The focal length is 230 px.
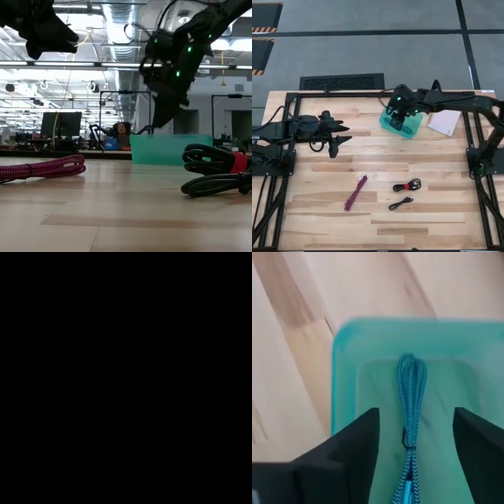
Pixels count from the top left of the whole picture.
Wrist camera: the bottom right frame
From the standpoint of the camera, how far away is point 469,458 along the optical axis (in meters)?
0.082

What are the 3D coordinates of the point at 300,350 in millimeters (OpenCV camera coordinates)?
(-67, -23, 201)

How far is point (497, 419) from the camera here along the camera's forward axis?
18.5 centimetres

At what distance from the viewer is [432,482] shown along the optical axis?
18.1cm

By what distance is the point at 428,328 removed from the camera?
0.643ft

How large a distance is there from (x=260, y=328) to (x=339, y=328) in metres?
0.068

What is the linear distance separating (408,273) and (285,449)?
18.8 cm

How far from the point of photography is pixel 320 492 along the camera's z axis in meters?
0.046

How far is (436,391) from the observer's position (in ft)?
0.631

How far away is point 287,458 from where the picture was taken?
187 mm

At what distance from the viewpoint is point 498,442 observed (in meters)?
0.067

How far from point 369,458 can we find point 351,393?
0.367 feet

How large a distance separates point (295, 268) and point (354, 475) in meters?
0.206

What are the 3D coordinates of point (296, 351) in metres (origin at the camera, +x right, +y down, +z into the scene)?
(-0.069, -0.023, 0.201)

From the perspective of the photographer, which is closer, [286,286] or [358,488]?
[358,488]

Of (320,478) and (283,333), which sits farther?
(283,333)

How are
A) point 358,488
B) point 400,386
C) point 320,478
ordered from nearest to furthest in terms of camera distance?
point 320,478 → point 358,488 → point 400,386
